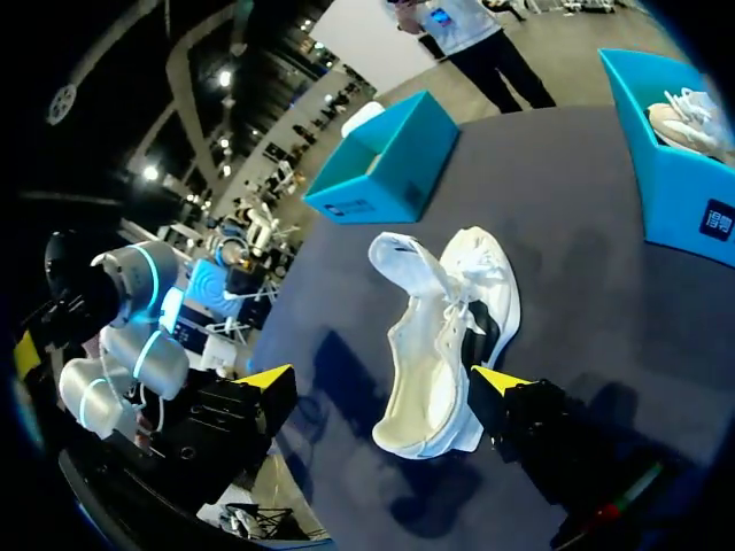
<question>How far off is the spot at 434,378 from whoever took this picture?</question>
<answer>0.26 m</answer>
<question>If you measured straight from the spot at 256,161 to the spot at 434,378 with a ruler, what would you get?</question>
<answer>7.21 m</answer>
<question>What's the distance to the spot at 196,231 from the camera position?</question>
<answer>4.98 m</answer>
